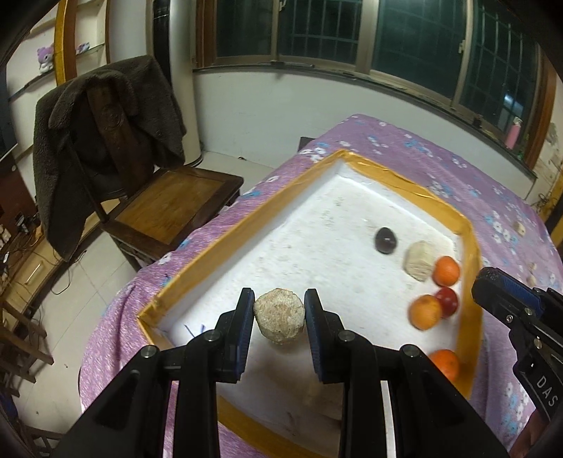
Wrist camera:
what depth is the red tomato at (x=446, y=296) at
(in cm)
14.6 cm
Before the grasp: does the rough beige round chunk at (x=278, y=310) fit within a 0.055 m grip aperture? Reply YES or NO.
YES
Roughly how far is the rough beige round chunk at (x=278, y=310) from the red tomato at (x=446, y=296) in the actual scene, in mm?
156 mm
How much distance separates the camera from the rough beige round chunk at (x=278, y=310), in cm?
10.5 cm
